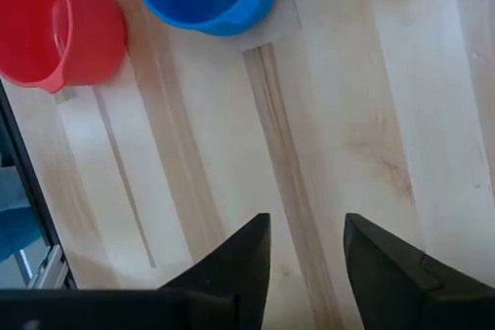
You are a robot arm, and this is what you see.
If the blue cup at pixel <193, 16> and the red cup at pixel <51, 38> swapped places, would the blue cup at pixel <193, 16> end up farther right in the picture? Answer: no
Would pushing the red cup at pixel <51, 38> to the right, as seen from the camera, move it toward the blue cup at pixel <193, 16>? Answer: yes
